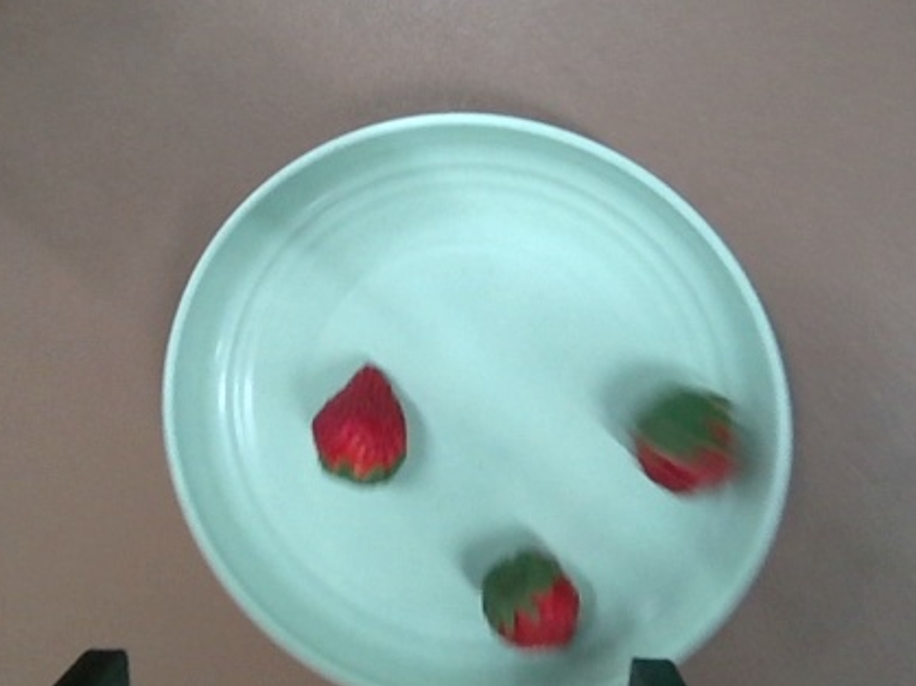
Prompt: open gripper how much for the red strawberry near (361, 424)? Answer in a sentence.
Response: My estimate is 3.2 centimeters.

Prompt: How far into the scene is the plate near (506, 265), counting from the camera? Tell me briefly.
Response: Maybe 27.1 centimeters.

